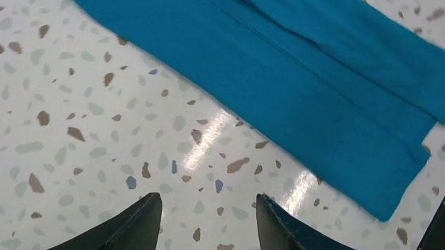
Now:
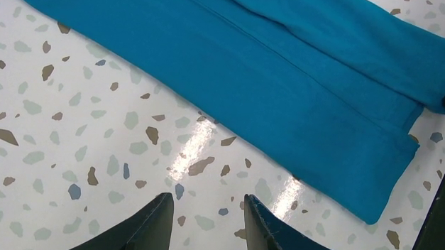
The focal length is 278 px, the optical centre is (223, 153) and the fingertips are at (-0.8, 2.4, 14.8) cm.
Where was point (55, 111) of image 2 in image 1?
[114, 113]
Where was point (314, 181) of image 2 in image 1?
[335, 182]
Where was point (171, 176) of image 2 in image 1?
[212, 173]
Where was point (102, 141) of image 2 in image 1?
[154, 140]
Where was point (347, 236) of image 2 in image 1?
[361, 231]
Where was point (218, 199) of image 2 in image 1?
[251, 194]
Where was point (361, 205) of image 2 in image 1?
[376, 205]
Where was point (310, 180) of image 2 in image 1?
[332, 181]
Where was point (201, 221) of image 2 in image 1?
[237, 212]
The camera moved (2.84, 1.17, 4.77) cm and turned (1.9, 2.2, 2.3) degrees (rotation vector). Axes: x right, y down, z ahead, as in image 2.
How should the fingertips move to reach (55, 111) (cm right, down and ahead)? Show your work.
In image 1: (114, 113)
Lens distortion: small
Without the rotation = (114, 113) rotated by (-1.9, -2.2, -2.3) degrees = (101, 126)
Shift in x = 101 - 55 = 46 px
Pixels from centre = 101 - 223 = -122 px
Depth = (focal length × move right - pixels from centre × move ahead) / shift = (278 × 2.84 - (-122) × 4.77) / 46 = (789.52 - (-581.94)) / 46 = 1371.46 / 46 = 29.8 cm
Right of the camera ≈ -18.3 cm
Down from the camera ≈ -4.6 cm
Offset = (right, down, depth) - fingertips = (-18.3, -4.6, 29.8) - (-0.8, 2.4, 14.8) = (-17.5, -7.0, 15.0) cm
Between the fingers? no
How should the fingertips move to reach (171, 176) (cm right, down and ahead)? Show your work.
In image 1: (212, 173)
Lens distortion: small
Without the rotation = (212, 173) rotated by (-1.9, -2.2, -2.3) degrees = (202, 183)
Shift in x = 202 - 171 = 31 px
Pixels from centre = 202 - 223 = -21 px
Depth = (focal length × move right - pixels from centre × move ahead) / shift = (278 × 2.84 - (-21) × 4.77) / 31 = (789.52 - (-100.17)) / 31 = 889.69 / 31 = 28.7 cm
Right of the camera = (x - centre x) × depth / focal length = (171 - 223) × 28.7 / 278 = -5.4 cm
Down from the camera = (y - centre y) × depth / focal length = (176 - 153) × 28.7 / 278 = 2.4 cm
Offset = (right, down, depth) - fingertips = (-5.4, 2.4, 28.7) - (-0.8, 2.4, 14.8) = (-4.6, 0.0, 13.9) cm
Between the fingers? no
